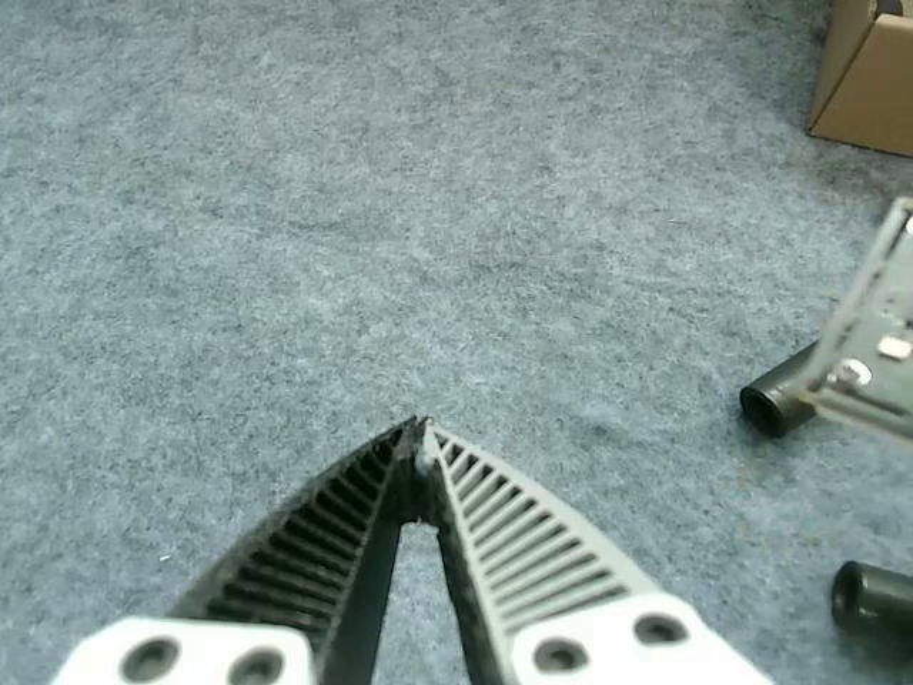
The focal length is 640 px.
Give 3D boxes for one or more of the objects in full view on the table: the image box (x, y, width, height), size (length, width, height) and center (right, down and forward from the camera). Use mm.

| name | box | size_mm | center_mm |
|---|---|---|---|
| black cylindrical tube | [740, 344, 75, 94] | [23, 17, 16] | [99, 17, 195] |

